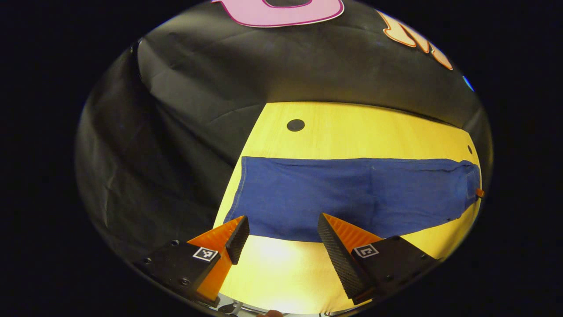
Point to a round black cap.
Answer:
(295,125)

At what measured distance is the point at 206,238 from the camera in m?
0.082

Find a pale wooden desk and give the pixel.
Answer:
(352, 132)
